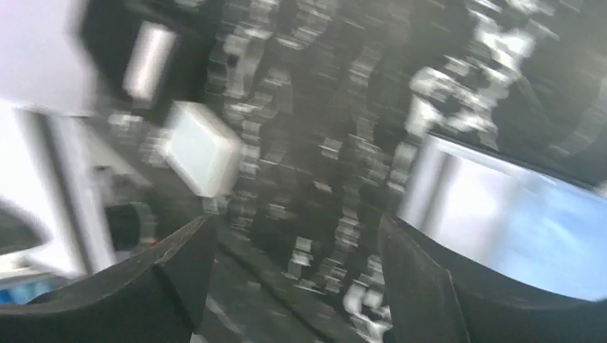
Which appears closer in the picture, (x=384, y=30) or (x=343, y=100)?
(x=384, y=30)

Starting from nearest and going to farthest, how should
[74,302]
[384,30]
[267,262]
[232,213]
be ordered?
[74,302] → [384,30] → [267,262] → [232,213]

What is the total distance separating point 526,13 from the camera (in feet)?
0.844

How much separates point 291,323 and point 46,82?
564 millimetres

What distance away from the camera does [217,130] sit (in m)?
0.496

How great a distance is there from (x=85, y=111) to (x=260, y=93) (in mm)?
429

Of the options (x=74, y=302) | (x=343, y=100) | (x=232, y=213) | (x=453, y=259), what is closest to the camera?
(x=74, y=302)

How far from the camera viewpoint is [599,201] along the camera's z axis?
8.90 inches

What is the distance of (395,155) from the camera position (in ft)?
1.075

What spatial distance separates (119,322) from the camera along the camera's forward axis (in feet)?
0.230

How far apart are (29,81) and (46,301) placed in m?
0.709

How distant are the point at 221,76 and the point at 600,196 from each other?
0.416 meters

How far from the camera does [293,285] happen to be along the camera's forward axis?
41.5 cm

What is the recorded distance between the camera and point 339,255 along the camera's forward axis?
371mm

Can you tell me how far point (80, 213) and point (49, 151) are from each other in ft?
0.106

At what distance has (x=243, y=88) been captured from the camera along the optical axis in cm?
47.5

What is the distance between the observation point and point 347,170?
36.3cm

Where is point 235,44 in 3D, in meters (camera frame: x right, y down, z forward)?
(-0.083, -0.154, 0.487)

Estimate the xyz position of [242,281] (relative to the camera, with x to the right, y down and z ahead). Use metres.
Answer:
(-0.073, 0.132, 0.477)

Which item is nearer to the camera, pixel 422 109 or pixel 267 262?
pixel 422 109

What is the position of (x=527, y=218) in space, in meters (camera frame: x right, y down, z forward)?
(0.139, 0.030, 0.248)

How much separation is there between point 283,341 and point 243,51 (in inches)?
13.11

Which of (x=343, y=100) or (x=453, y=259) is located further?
(x=343, y=100)
